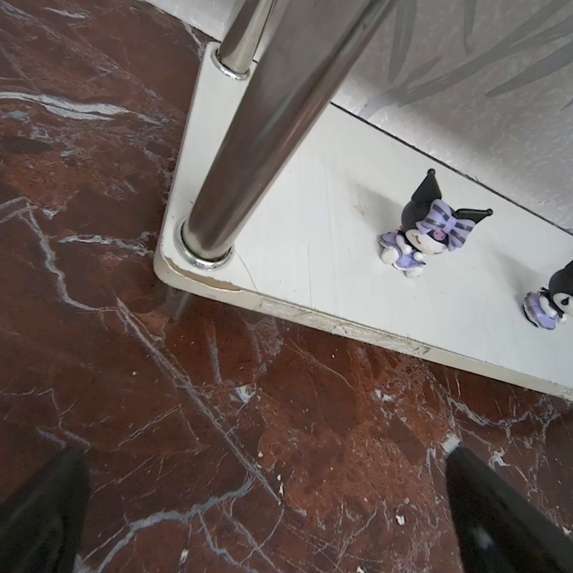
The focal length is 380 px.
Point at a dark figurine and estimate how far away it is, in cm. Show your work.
Pixel: (433, 230)
Endpoints: (403, 210), (455, 249)
Apparent size = sqrt((455 - 403)^2 + (249 - 210)^2) = 65 px
Real size: about 3.8 cm
Depth = focal length * real size / apparent size = 380 * 3.8 / 65 = 22.2 cm
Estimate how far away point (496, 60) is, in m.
0.484
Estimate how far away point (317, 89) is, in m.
0.114
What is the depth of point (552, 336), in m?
0.313
